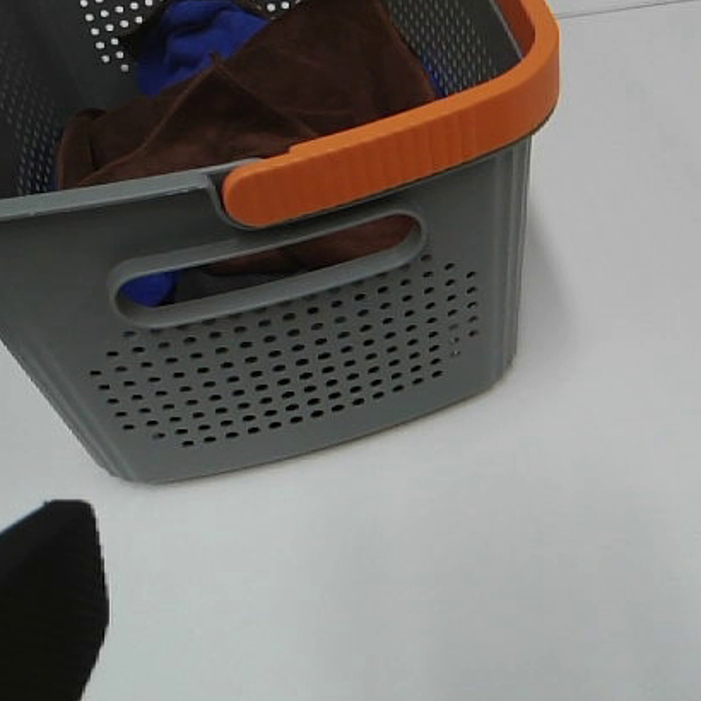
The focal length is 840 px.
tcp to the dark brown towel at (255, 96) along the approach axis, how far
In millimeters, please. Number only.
414
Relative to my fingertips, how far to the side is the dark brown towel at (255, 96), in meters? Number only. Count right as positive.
-0.097
